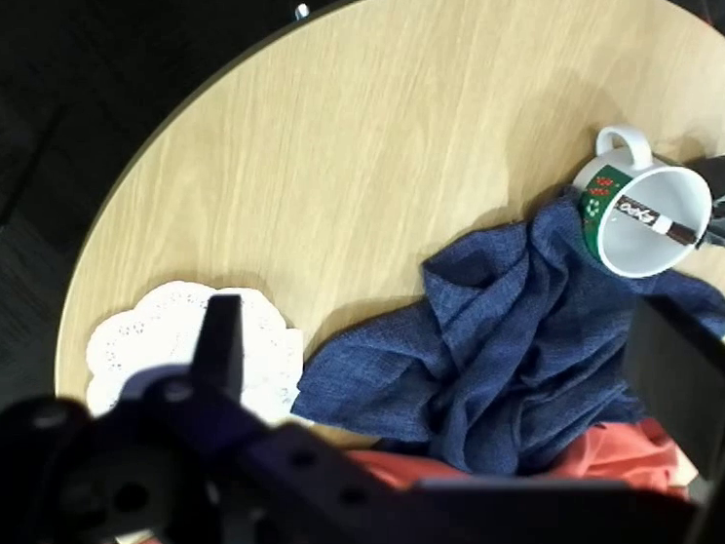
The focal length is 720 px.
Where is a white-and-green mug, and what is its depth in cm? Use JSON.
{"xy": [629, 236], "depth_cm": 74.3}
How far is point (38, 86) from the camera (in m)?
1.320
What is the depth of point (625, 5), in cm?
68.1
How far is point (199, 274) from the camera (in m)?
0.725
